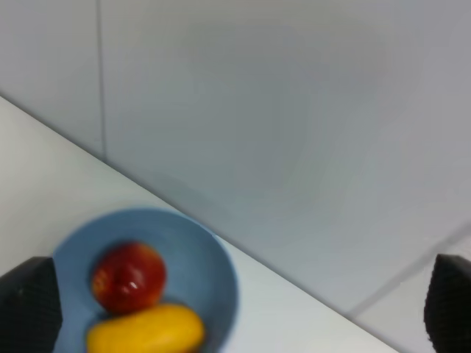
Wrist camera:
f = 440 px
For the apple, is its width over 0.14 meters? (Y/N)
N.

